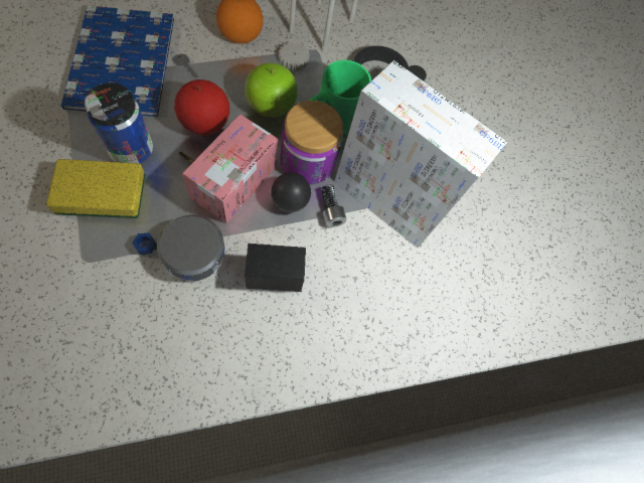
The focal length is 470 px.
Please report the distance between the lens and the box at <275, 268>. Report lengths in millimetres. No need to be exact. Number only.
586

Which is nearer in depth, the point at <235, 20> or the jar at <311, 140>?
jar at <311, 140>

What is the distance between the jar at <311, 140> and the ball at <291, 192>, measured point to point? Report lengths in millimetres. No need to be exact. Number only.
75

